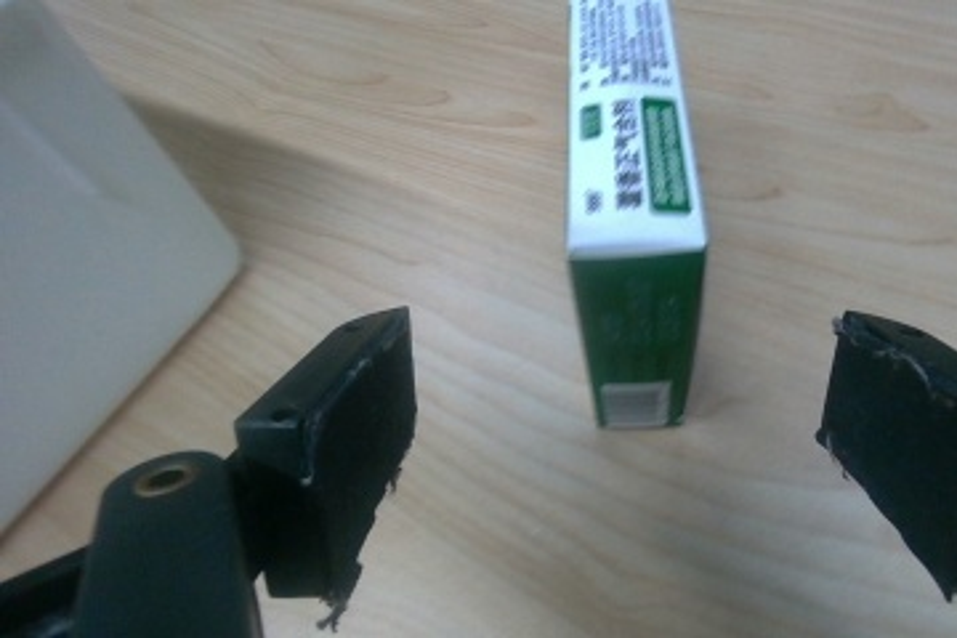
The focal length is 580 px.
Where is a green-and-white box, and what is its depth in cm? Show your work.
Location: (636, 206)
Opposite edges: (570, 213), (703, 213)
Span in the image = 703 - 570 = 133 px
Real span ~ 2.7 cm
Distance = focal length * real span / span in the image = 580 * 2.7 / 133 = 11.8 cm
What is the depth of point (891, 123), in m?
0.253
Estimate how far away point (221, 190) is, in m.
0.269
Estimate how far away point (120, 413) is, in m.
0.208
